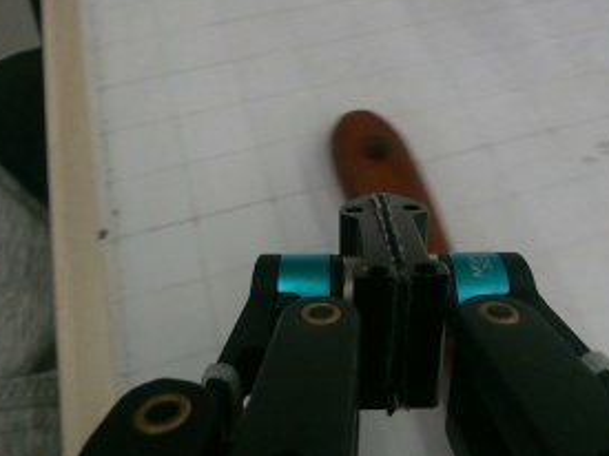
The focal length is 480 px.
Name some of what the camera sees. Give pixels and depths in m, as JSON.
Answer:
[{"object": "wooden handle", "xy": [370, 158], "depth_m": 0.148}]

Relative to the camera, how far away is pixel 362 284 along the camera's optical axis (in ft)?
0.235

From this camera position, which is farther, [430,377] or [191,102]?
[191,102]

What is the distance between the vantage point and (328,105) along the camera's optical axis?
0.162 metres

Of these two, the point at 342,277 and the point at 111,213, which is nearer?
the point at 342,277

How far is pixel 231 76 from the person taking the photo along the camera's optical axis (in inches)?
6.64

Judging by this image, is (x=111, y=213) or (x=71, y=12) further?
(x=71, y=12)

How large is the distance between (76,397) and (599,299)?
141mm

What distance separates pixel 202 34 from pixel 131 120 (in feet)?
0.145

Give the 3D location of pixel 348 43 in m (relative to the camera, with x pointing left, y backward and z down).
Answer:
(-0.016, -0.175, -0.068)

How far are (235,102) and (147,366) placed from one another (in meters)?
0.088

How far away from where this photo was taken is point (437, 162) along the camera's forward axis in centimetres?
15.1

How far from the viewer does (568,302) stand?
13.0cm

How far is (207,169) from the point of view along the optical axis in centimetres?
15.2

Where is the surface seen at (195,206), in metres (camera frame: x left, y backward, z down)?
(0.032, -0.146, -0.006)

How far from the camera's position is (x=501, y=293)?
0.071 metres

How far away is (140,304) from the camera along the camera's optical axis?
13.3 centimetres

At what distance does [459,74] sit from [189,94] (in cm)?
9.5
